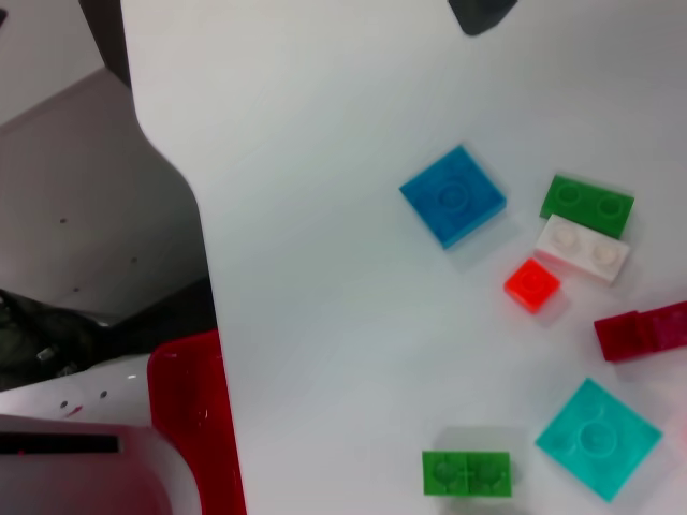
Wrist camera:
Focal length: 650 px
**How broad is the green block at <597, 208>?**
0.016 m

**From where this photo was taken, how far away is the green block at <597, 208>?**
0.256 m

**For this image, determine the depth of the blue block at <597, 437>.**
0.231 m

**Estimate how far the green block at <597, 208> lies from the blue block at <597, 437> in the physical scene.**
0.087 m

